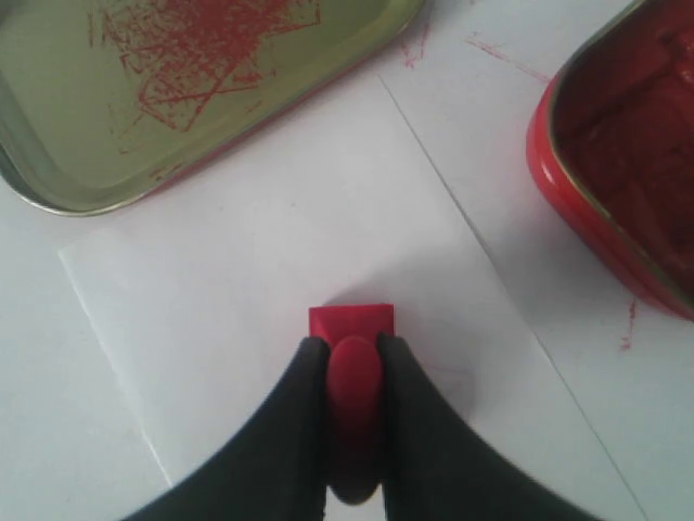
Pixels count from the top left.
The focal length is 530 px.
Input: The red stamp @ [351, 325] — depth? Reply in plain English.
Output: The range from the camera to the red stamp @ [351, 325] is 4.5in.
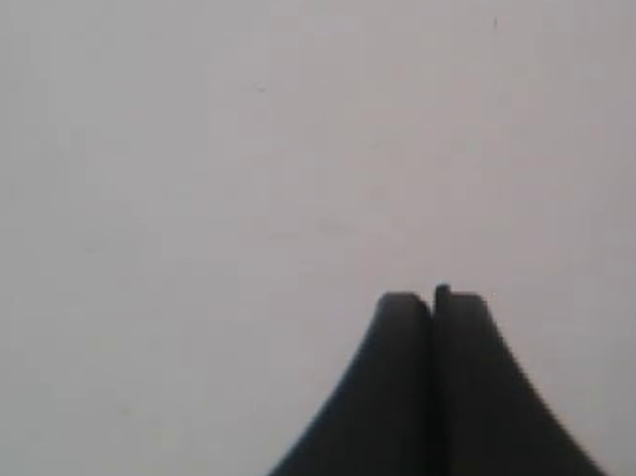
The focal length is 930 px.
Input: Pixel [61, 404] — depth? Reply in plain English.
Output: The range from the camera to pixel [61, 404] is 10.1in.
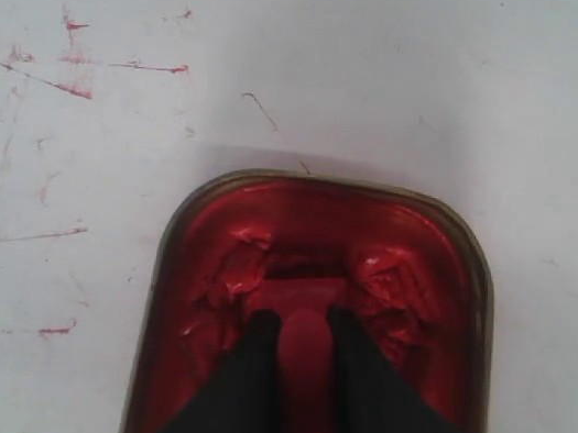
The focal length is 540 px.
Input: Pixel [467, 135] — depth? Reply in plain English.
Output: The range from the camera to pixel [467, 135] is 6.5in.
